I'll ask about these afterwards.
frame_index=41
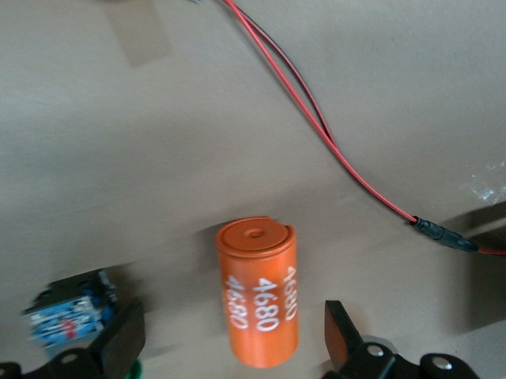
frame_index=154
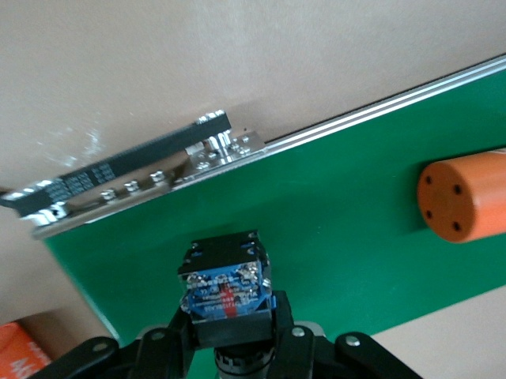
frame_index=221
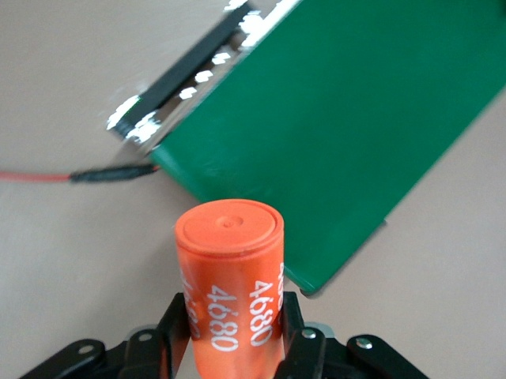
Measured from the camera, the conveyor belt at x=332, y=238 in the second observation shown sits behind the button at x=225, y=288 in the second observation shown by 63 mm.
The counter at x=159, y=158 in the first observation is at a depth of 173 mm.
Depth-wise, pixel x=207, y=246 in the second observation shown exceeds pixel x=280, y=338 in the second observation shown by 33 mm.
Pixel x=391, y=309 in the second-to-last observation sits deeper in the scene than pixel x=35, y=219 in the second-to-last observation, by 44 mm.
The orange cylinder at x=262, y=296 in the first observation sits 164 mm from the camera.
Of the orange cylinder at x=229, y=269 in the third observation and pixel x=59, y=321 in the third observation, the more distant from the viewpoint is pixel x=59, y=321 in the third observation.
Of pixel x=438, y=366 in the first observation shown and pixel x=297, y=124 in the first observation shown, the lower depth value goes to pixel x=438, y=366 in the first observation shown.
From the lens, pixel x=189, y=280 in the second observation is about 122 mm away.
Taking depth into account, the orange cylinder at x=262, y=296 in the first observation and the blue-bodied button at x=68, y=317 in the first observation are 108 mm apart.
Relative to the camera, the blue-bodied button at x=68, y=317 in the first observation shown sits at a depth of 168 mm.
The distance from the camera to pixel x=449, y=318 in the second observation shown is 320 mm.
